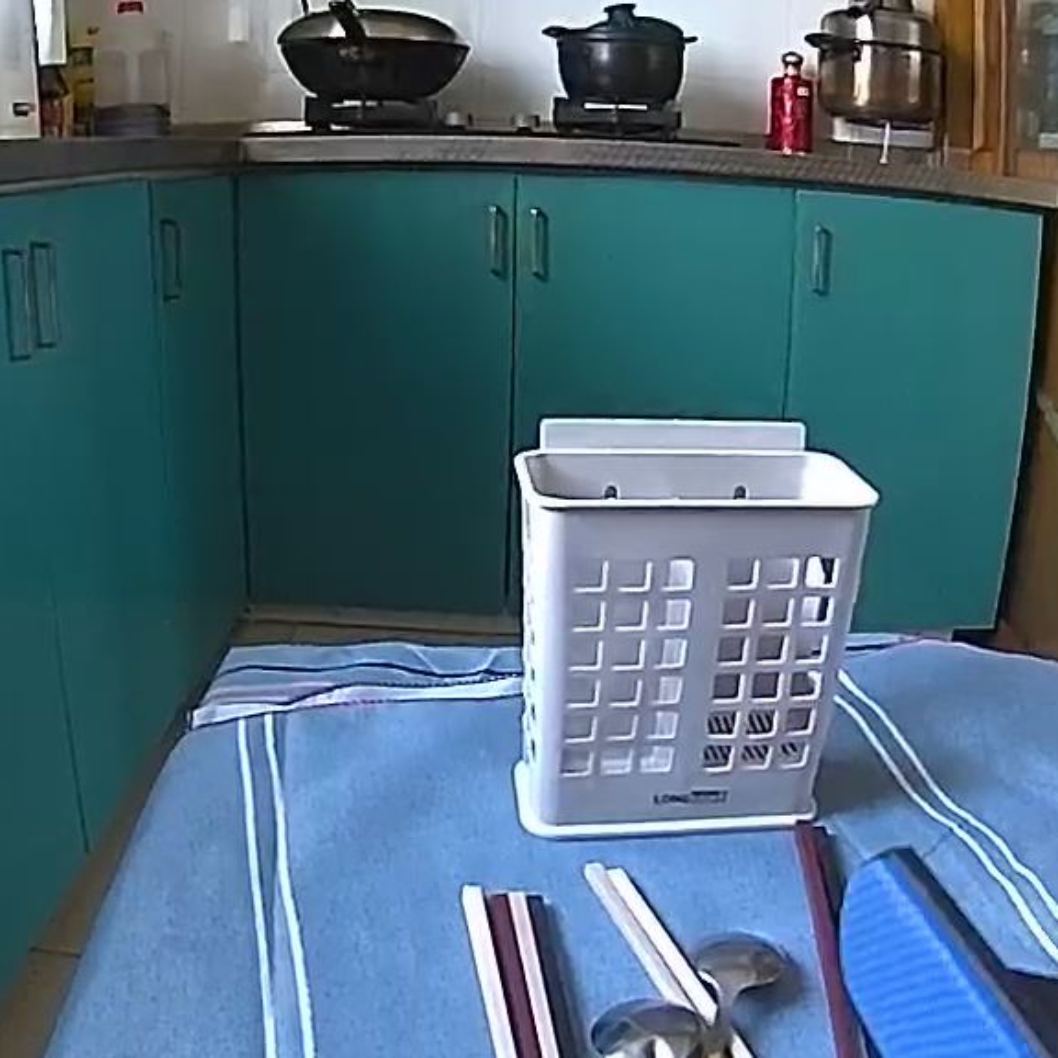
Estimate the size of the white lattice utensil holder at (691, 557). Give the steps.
True span: about 18.5 cm
Edges: (695, 421), (695, 829)
Span in the image = 829 - 421 = 408 px
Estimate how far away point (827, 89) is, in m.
1.881
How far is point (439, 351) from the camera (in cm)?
171.4
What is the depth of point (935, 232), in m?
1.555
